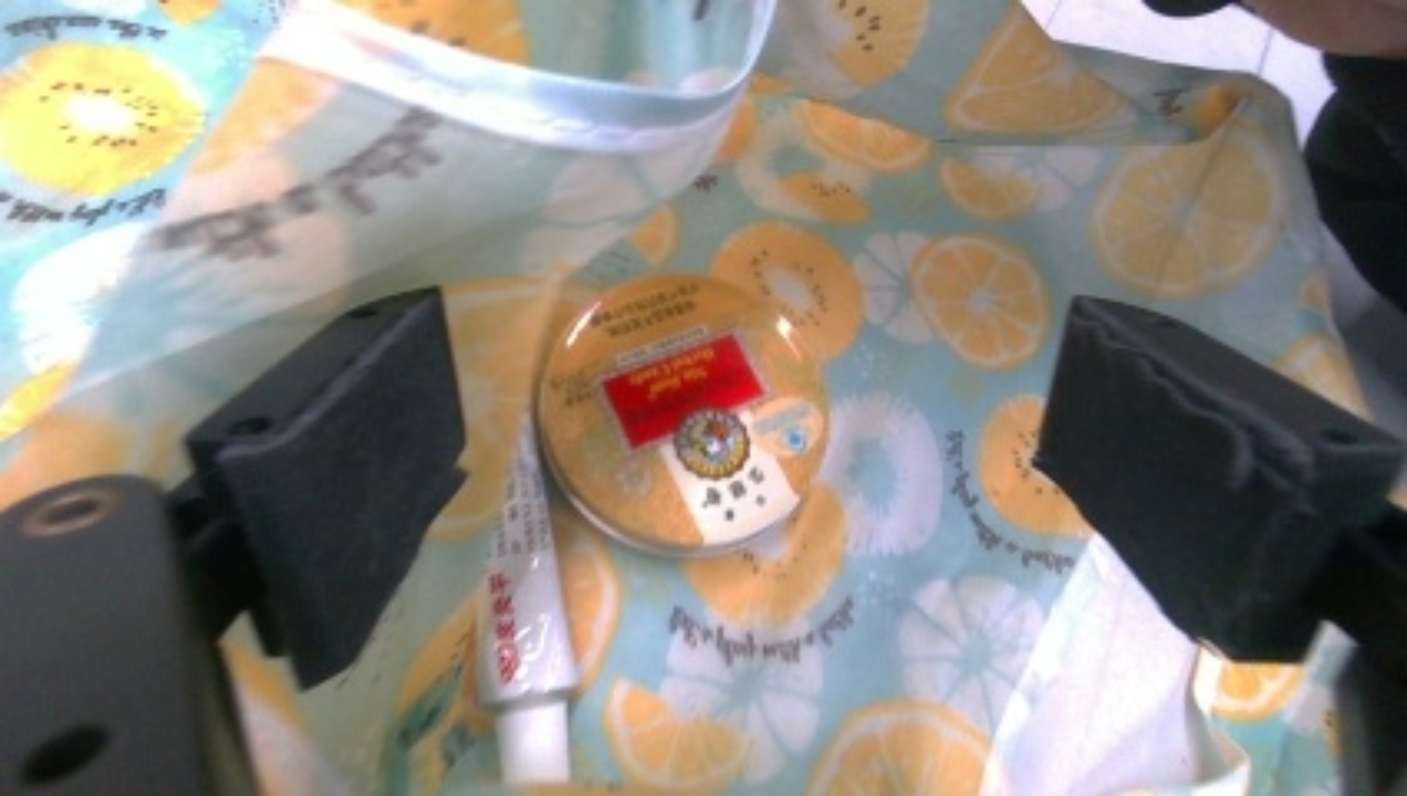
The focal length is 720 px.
### open gripper how much for the round tin? A rough figure will do.
About 7 cm

### Is the round tin or is the small white tube the farther one from the camera?
The round tin

